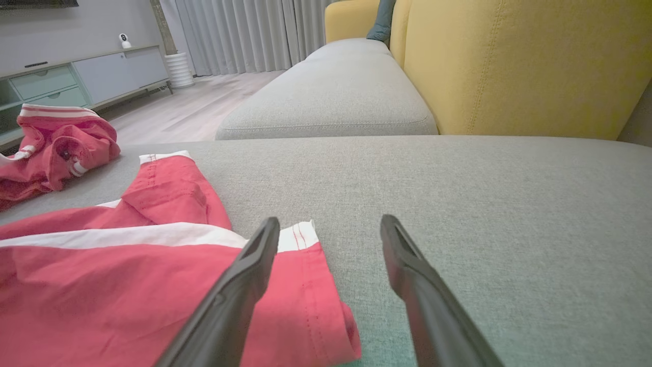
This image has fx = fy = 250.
### How far does the camera sit from the yellow cushion at (535, 60)? No need to be exact.
Roughly 39 cm from the viewpoint.

### the camera and pixel (191, 228) less than 8.1 cm apart? Write 1 for yes and 0 for no.
0

### Which one's nearer, pixel (291, 109) or pixel (124, 39)?
Looks like pixel (291, 109).

### What's the depth of pixel (358, 227) in this frame? No need to be exact.
Depth: 21 cm.

